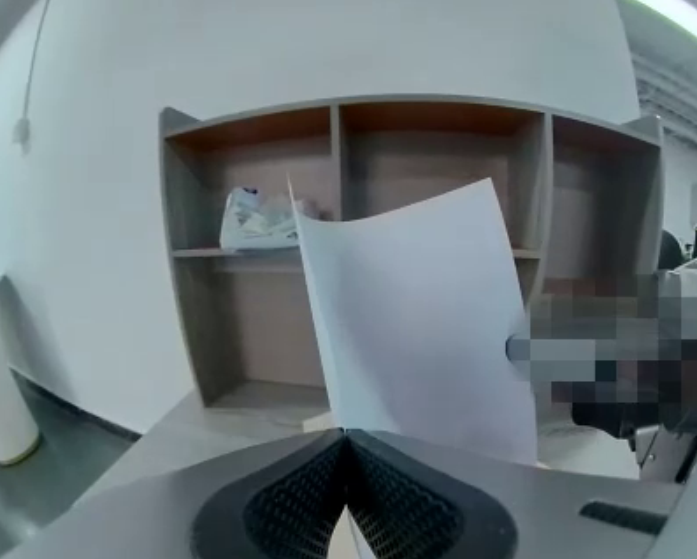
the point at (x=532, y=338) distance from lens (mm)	152
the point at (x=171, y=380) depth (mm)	694
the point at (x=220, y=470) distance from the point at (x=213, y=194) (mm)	580
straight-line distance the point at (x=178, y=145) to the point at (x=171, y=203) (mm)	113
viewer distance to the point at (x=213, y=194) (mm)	525
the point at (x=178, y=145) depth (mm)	417
